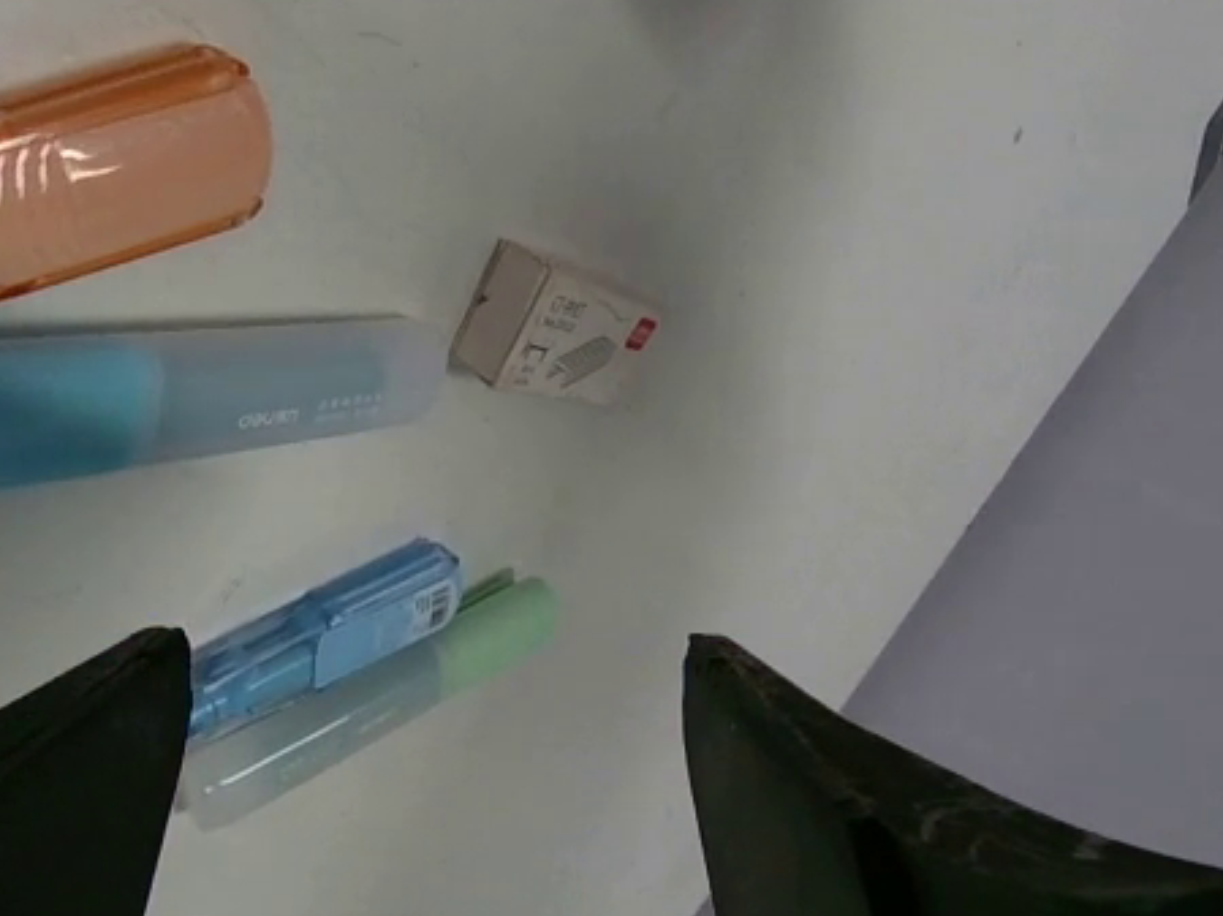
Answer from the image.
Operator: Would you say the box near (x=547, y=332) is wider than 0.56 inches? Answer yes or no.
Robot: yes
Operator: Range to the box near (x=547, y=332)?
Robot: 9.4 inches, roughly.
